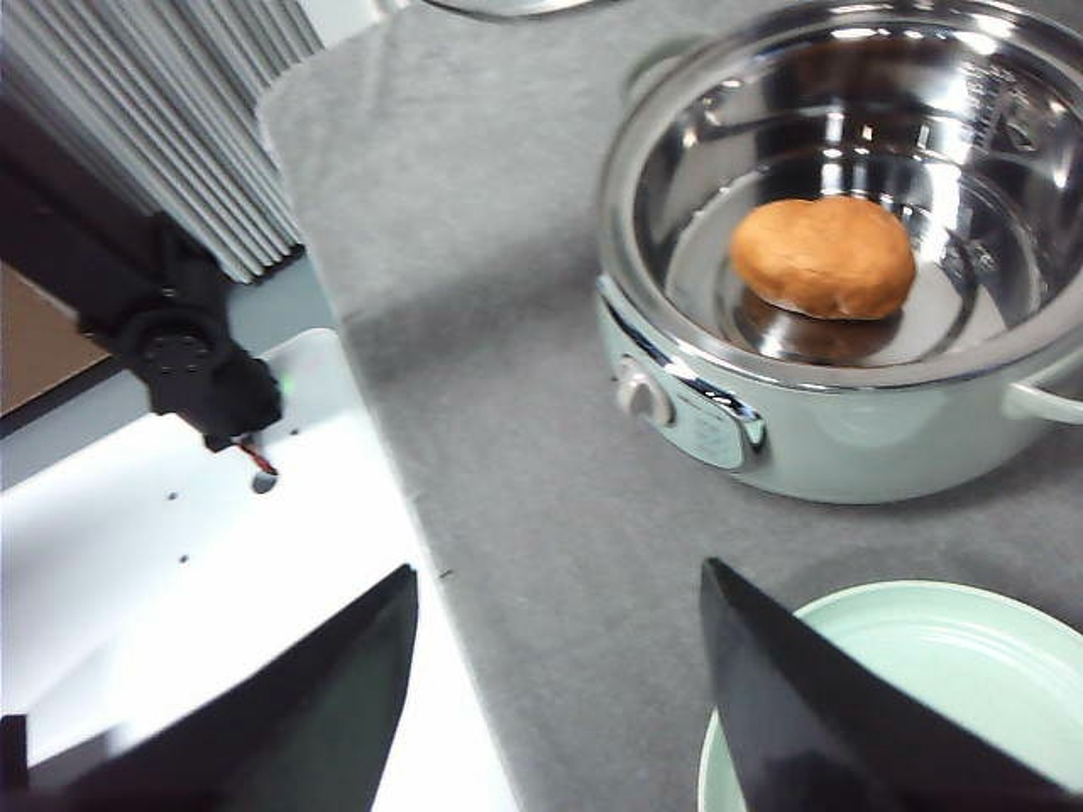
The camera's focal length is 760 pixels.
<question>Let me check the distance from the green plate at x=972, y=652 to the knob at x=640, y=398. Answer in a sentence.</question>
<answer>It comes to 191 mm.</answer>
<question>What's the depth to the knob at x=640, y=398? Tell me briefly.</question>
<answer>Around 367 mm.</answer>
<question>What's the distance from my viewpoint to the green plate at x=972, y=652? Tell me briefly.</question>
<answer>Estimated at 354 mm.</answer>
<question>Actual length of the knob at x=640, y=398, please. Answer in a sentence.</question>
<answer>I'd put the knob at x=640, y=398 at 35 mm.</answer>
